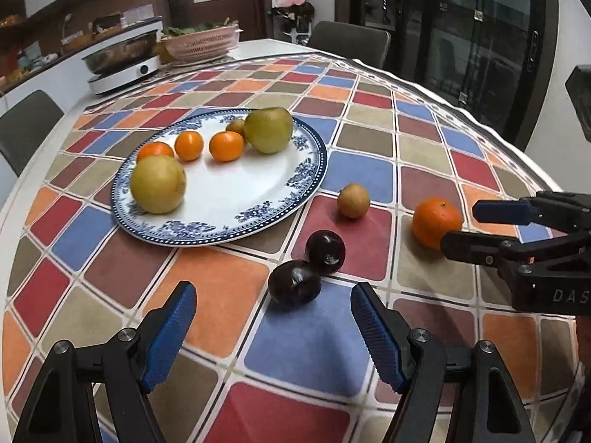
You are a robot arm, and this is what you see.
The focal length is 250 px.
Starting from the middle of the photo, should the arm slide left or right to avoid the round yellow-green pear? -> right
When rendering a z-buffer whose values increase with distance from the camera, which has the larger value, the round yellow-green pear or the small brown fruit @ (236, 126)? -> the small brown fruit
